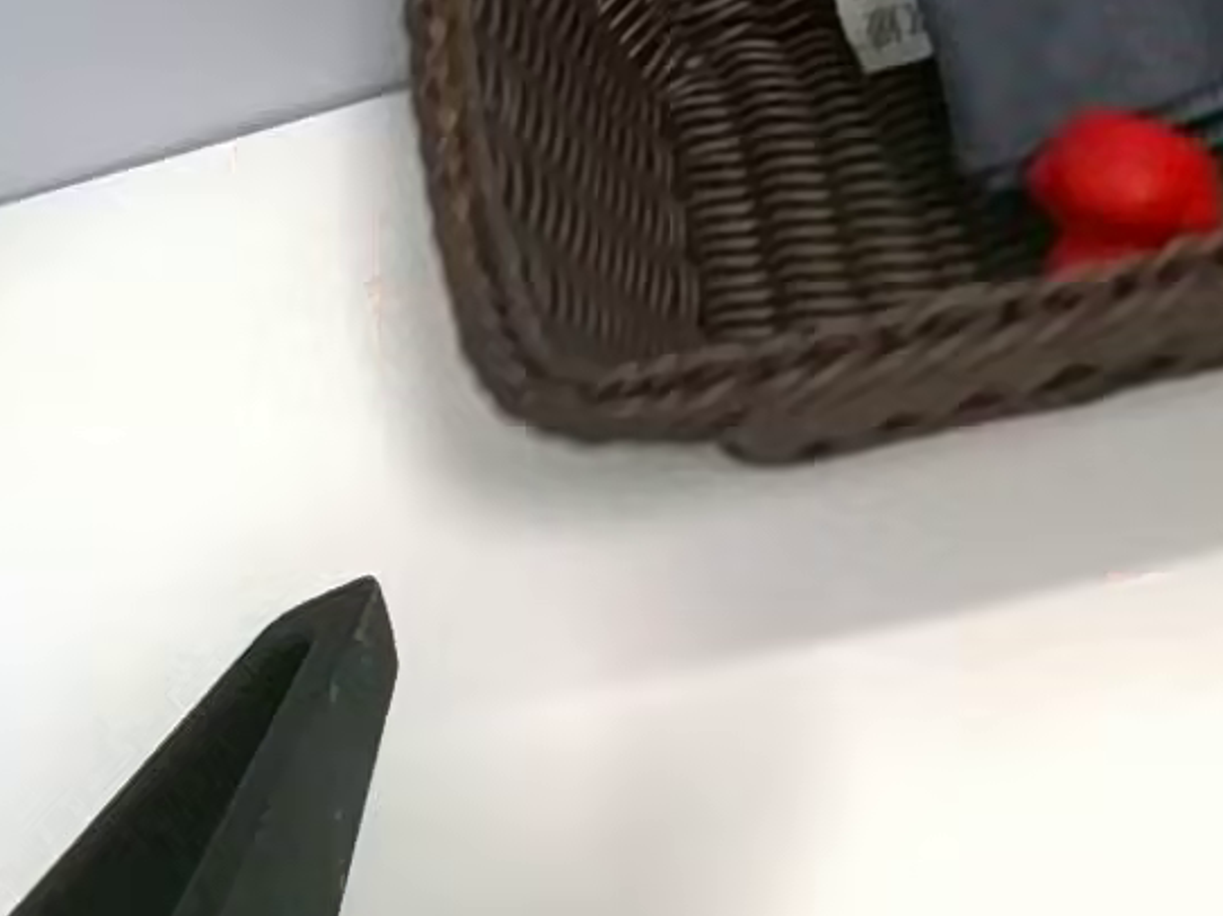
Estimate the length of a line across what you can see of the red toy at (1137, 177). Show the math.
Physical span ≈ 4.1 cm
Edge pixels: (1036, 204), (1213, 158)
Span in the image = √((1213 - 1036)² + (204 - 158)²) = 183 px
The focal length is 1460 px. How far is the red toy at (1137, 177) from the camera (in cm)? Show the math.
Distance from the camera = focal length × physical span / span in the image = 1460 × 4.1 / 183 = 32.7 cm
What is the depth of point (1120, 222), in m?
0.328
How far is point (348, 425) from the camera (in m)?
0.424
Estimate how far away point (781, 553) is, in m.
0.381
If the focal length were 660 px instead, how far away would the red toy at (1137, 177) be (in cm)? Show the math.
Distance from the camera = focal length × physical span / span in the image = 660 × 4.1 / 183 = 14.8 cm
